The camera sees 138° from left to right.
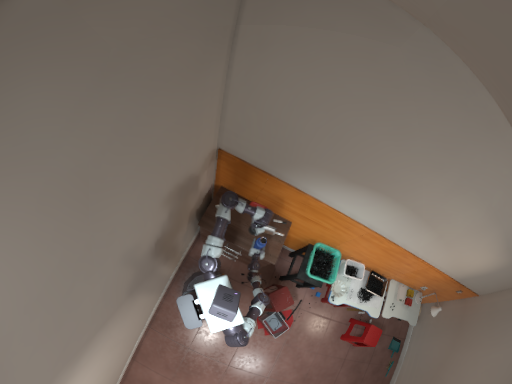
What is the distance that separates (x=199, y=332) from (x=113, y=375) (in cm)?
108.8

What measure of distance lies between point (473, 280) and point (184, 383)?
3410 mm

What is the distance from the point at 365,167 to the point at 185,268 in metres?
2.075

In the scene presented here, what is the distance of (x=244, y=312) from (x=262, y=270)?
546 mm

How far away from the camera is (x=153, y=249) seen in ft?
3.818

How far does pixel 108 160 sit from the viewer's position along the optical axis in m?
0.474

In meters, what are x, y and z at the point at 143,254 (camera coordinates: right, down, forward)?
(-0.621, 0.345, 1.030)

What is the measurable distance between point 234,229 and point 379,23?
165.9 centimetres

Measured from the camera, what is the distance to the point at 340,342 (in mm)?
2164

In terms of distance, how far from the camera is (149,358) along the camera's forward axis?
1653mm

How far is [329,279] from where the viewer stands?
1.856m

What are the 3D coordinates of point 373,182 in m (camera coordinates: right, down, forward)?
(0.668, -0.054, 1.087)

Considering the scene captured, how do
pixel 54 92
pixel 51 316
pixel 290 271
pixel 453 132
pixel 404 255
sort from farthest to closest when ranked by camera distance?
pixel 290 271 → pixel 404 255 → pixel 453 132 → pixel 51 316 → pixel 54 92

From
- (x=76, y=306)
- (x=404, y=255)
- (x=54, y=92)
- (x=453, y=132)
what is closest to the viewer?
(x=54, y=92)

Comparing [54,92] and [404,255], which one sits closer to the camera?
[54,92]

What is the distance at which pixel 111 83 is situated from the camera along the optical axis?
0.349m

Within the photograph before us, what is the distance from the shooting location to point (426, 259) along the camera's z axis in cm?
143.5

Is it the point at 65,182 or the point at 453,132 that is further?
the point at 453,132

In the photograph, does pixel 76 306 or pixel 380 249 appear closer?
pixel 76 306

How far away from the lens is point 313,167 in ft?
4.005

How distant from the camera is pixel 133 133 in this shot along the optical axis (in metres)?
0.528

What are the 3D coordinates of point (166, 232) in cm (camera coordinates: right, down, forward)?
(-57.8, 26.2, 127.8)

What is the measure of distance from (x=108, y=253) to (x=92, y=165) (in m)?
0.414
